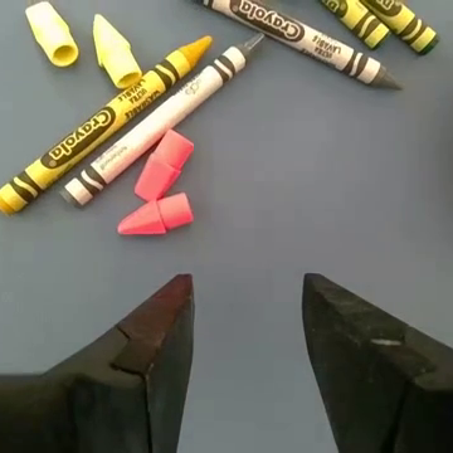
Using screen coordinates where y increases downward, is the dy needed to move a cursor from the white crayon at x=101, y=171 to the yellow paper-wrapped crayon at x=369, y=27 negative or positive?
negative
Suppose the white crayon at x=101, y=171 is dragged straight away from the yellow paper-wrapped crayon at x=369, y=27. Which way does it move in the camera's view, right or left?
left
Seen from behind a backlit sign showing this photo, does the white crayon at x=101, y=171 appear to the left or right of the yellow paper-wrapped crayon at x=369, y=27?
right
